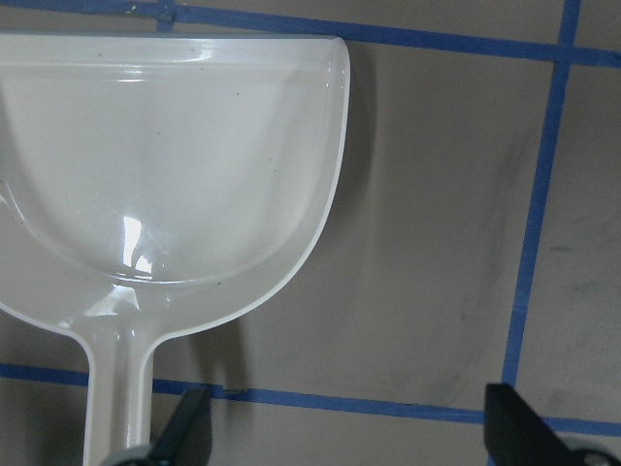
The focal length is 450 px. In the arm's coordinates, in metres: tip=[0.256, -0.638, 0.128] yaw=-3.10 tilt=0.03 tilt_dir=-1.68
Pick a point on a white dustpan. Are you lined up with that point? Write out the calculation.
White dustpan: pixel (169, 164)
Going straight down, the gripper lands at: (331, 307)
Offset right in the picture ~ -0.098 m
Offset up in the picture ~ 0.094 m
Picture right, in the arm's axes = (cos(yaw), sin(yaw)) = (cos(-3.10), sin(-3.10)) = (-0.999, -0.042)
Picture up, in the arm's axes = (-sin(yaw), cos(yaw)) = (0.042, -0.999)
Move = offset right * picture right + offset up * picture up = -0.098 * (-0.999, -0.042) + 0.094 * (0.042, -0.999) = (0.102, -0.090) m
Goal = tip + move = (0.256, -0.638) + (0.102, -0.090) = (0.358, -0.728) m
Length of the move = sqrt(0.102**2 + (-0.090)**2) = 0.136 m
Lined up (within 0.02 m)? 0.136 >= 0.02, so no
